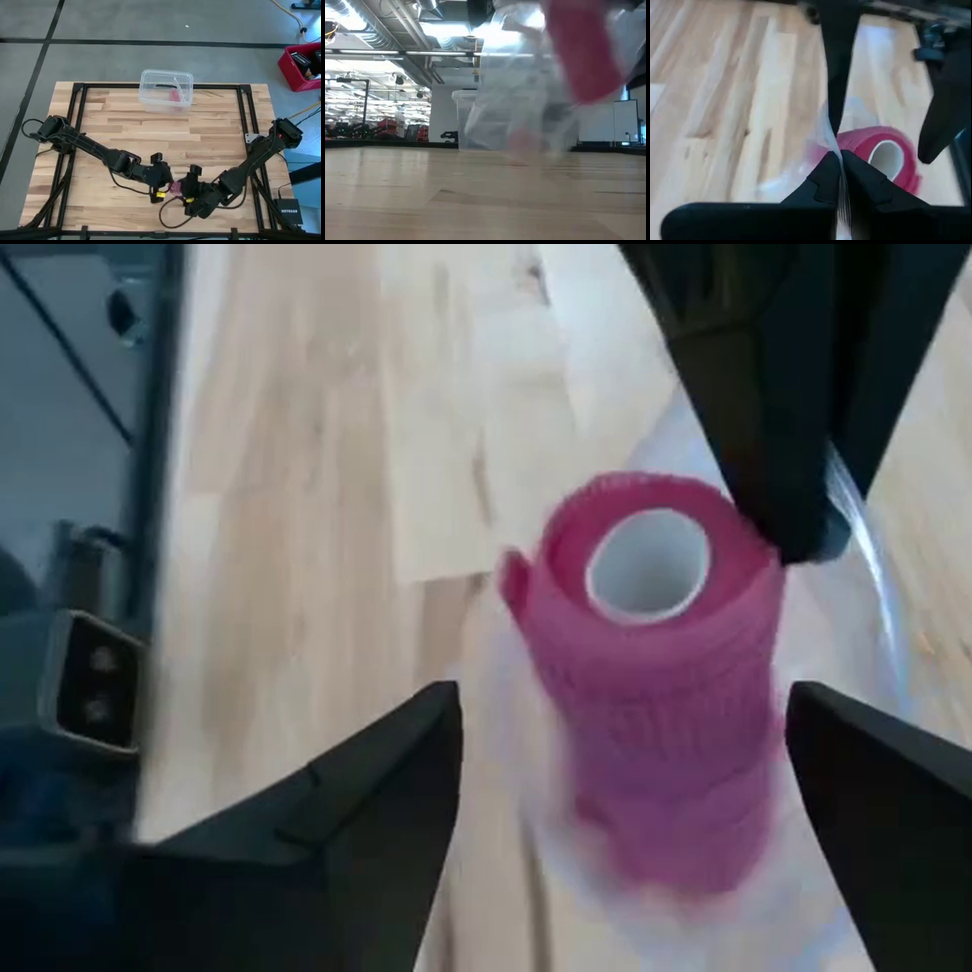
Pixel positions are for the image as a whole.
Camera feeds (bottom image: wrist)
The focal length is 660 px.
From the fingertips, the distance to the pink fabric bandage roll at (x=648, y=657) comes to 0.9 inches.
